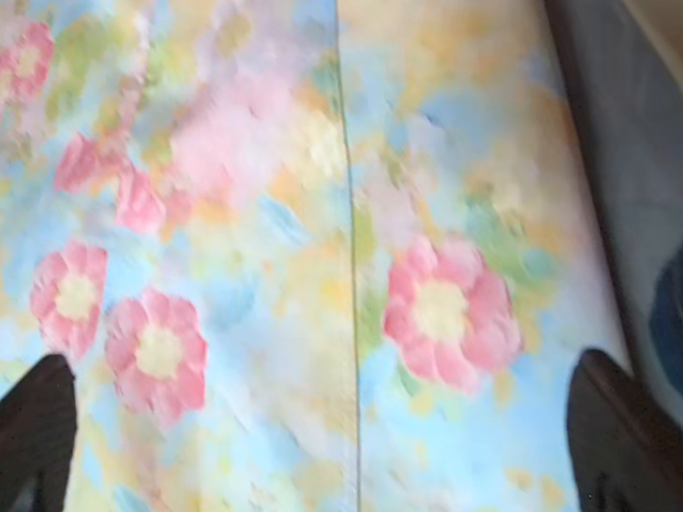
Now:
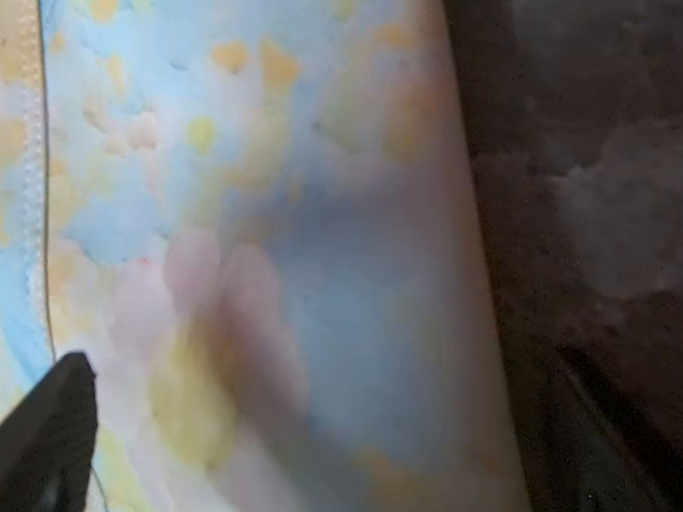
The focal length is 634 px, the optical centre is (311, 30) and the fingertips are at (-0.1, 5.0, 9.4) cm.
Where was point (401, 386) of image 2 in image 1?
out of view
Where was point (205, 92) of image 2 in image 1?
[496, 492]
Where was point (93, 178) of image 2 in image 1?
out of view
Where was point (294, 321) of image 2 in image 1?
out of view
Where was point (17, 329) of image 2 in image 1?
out of view
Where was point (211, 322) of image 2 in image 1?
out of view
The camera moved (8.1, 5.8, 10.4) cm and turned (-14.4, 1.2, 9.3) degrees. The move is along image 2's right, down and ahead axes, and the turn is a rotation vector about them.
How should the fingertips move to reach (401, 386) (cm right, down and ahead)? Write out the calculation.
In image 1: out of view, so can't triangulate
Depth ≈ 8.9 cm
Right of the camera ≈ 1.3 cm
Down from the camera ≈ 4.7 cm
Offset = (right, down, depth) − fingertips = (1.3, 4.7, 8.9) − (-0.1, 5.0, 9.4) = (1.4, -0.3, -0.5) cm
Is that point where the fingertips would close? yes
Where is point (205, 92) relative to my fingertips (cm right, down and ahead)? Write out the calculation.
In image 1: (496, 492)
Lens distortion: small
Without the rotation = (496, 492) rotated by (14.4, -1.2, -9.3) degrees = (510, 252)
Parallax in x = 510 − 205 = 305 px
Pixels from centre = 510 − 311 = 199 px
Depth = (focal length × move right − pixels from centre × move ahead) / parallax = (634 × 8.1 − 199 × 10.4) / 305 = (5135.4 − 2069.6) / 305 = 3065.8 / 305 = 10.1 cm
Right of the camera = (x − centre x) × depth / focal length = (205 − 311) × 10.1 / 634 = -1.7 cm
Down from the camera = (y − centre y) × depth / focal length = (92 − 30) × 10.1 / 634 = 1.0 cm
Offset = (right, down, depth) − fingertips = (-1.7, 1.0, 10.1) − (-0.1, 5.0, 9.4) = (-1.6, -4.0, 0.7) cm
Is that point where the fingertips would close? no
